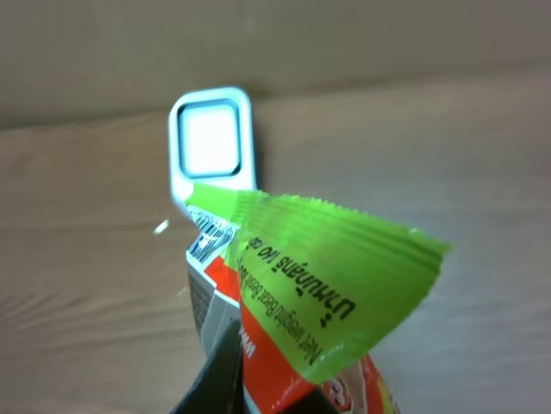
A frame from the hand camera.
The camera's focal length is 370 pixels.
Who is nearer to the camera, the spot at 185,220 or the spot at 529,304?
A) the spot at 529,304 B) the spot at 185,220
A)
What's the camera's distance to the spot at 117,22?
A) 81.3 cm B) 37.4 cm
B)
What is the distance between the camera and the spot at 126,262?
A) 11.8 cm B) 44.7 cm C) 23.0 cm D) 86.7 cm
B)
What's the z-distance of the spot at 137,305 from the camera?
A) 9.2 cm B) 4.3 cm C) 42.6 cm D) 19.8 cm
C)
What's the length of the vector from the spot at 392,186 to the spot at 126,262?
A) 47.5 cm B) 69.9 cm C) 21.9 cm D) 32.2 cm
D)
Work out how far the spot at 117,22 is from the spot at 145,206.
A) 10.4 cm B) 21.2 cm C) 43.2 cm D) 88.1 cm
B)
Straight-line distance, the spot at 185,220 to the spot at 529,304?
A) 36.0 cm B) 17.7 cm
A)
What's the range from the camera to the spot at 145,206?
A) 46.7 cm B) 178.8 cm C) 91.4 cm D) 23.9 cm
A)
